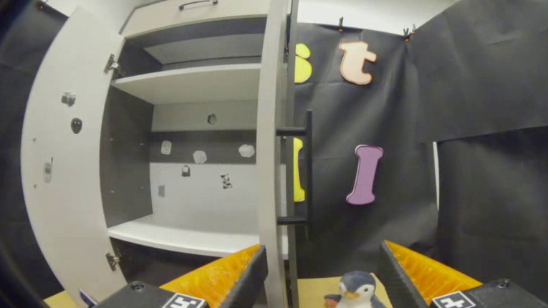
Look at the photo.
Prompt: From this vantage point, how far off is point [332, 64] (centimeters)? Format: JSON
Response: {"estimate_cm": 99.5}

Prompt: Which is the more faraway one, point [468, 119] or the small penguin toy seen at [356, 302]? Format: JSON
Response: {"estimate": "point [468, 119]"}

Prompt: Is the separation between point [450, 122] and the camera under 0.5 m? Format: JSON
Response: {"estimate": false}

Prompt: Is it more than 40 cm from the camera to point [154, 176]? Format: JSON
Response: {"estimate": true}

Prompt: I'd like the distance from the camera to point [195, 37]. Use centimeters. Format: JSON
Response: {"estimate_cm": 57.1}

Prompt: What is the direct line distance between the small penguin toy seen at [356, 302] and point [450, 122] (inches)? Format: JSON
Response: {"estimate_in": 31.6}

